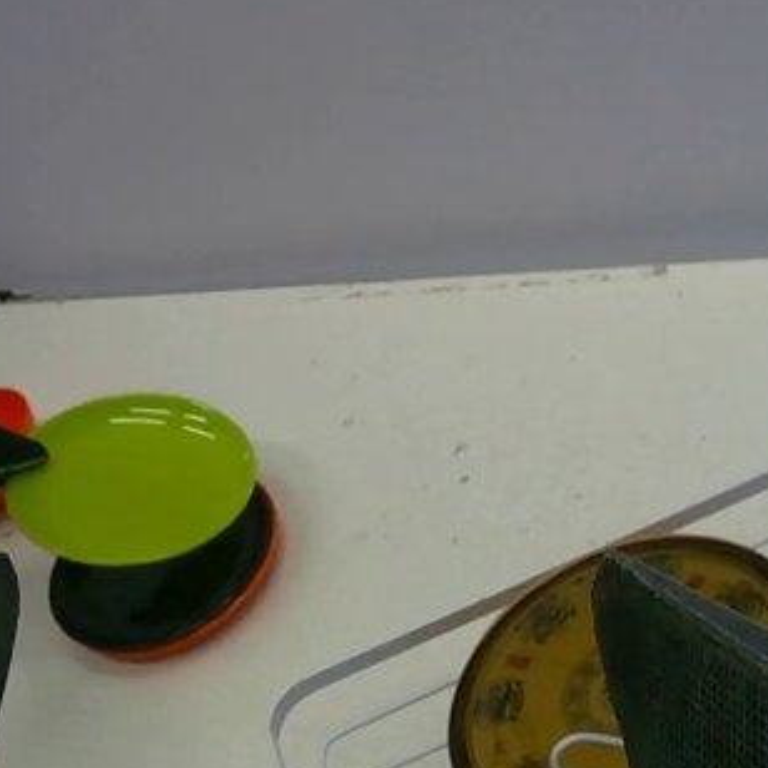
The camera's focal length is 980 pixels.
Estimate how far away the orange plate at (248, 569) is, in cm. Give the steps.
Actual span ≈ 13.8 cm
Opposite edges: (60, 627), (273, 550)
Span in pixels = √((273 − 60)² + (627 − 550)²) = 226 px
Depth = focal length × actual span ÷ span in pixels = 980 × 13.8 ÷ 226 = 59.8 cm
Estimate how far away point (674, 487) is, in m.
0.539
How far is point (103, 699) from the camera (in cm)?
57.1
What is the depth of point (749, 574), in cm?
36.2
